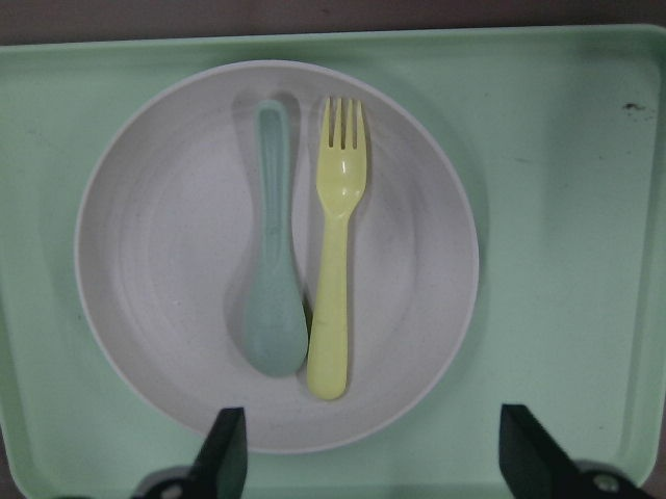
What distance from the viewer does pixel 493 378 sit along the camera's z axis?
0.925 feet

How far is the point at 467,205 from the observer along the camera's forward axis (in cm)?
23.3

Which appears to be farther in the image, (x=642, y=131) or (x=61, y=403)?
(x=61, y=403)

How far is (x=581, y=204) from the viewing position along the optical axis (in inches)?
10.22

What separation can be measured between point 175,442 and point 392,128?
0.724ft

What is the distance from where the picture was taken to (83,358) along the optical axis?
27.9 centimetres

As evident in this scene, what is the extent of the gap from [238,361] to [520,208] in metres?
0.178

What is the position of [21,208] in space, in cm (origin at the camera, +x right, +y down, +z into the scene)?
(-17.0, -2.2, 26.2)

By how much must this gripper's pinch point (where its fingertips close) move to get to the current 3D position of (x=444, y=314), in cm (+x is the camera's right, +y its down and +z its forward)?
(4.8, -2.2, 10.2)

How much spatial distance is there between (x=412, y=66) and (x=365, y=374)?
0.171 meters

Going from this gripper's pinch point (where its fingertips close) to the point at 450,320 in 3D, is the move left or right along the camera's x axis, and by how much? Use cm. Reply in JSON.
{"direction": "right", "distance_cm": 5.0}

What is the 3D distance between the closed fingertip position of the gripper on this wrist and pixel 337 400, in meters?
0.128

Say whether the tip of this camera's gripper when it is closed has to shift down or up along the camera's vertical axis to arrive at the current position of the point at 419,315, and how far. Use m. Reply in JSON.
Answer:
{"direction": "up", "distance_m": 0.021}

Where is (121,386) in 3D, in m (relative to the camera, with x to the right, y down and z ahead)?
(-0.125, 0.080, 0.282)

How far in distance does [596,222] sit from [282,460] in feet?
0.742

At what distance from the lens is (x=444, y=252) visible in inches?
10.02

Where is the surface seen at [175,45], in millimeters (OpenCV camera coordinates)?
(-78, -100, 237)

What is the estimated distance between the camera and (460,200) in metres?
0.236

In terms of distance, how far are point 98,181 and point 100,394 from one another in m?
0.131

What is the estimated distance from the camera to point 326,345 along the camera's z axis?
0.867 ft

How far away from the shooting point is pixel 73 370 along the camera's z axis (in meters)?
0.281

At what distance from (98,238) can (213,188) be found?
6.3 centimetres

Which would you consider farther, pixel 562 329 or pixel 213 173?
pixel 562 329

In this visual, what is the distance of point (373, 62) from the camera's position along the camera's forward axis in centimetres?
24.3

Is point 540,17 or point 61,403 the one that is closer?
point 540,17
